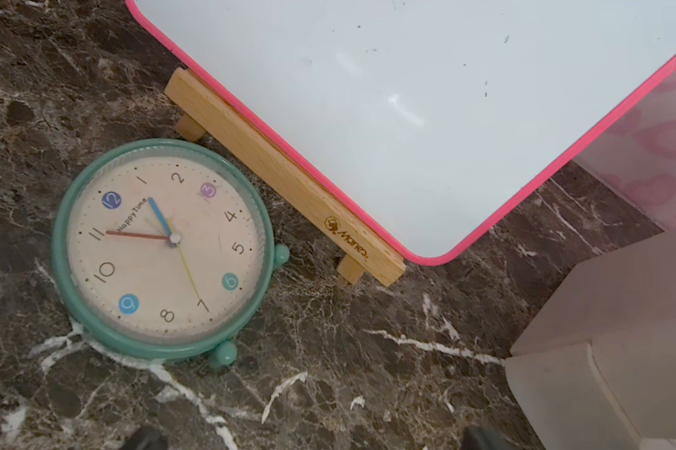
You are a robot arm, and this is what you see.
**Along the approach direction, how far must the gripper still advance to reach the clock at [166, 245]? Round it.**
15 centimeters forward.

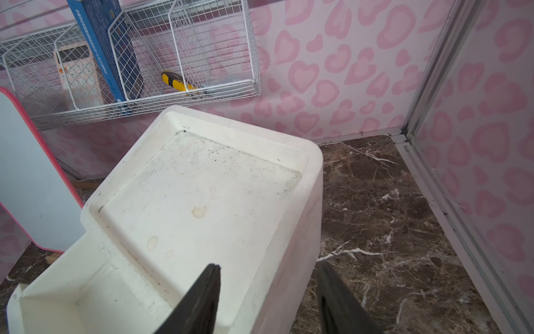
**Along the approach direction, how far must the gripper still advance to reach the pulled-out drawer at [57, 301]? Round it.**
9 centimeters forward.

